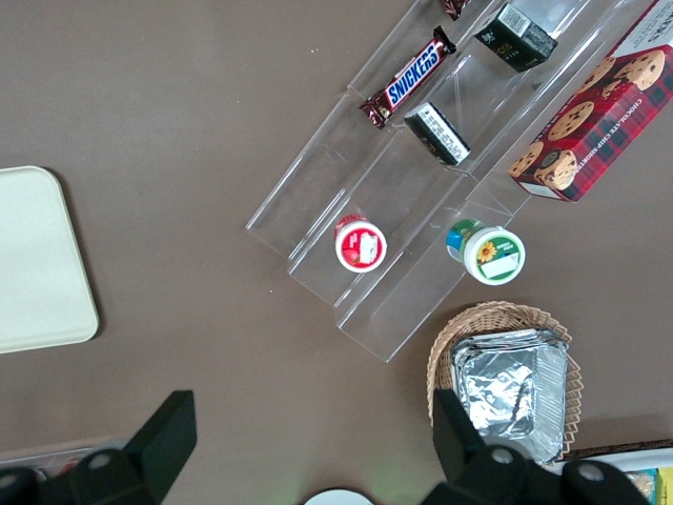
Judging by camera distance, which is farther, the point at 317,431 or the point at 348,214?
the point at 317,431

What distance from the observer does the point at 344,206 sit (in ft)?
1.954

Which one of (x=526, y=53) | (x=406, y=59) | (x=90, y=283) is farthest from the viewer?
(x=90, y=283)

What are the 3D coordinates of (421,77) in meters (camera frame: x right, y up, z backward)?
(0.090, 0.198, -0.480)

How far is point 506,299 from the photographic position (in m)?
0.640

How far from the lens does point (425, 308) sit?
527mm

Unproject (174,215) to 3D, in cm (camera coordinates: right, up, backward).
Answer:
(-23.8, 4.8, -58.8)

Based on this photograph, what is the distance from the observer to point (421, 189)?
59.9cm

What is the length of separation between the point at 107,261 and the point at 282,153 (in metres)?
0.294

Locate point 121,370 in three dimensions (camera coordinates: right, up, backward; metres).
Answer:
(-0.337, -0.185, -0.639)

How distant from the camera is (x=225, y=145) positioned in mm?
570

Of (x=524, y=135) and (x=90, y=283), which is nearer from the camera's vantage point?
(x=524, y=135)

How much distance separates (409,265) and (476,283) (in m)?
0.121

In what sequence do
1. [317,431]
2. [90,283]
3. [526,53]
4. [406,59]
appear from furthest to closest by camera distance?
[317,431]
[90,283]
[406,59]
[526,53]

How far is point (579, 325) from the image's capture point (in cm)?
66.7

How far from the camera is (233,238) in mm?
600

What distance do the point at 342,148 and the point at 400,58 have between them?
139 mm

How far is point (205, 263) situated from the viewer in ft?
1.987

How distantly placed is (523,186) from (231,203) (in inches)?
14.86

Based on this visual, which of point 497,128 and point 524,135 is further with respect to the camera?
point 497,128

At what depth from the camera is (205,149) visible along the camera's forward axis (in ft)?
1.868

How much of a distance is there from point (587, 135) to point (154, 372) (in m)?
0.641

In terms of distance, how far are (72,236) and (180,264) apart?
0.146 m
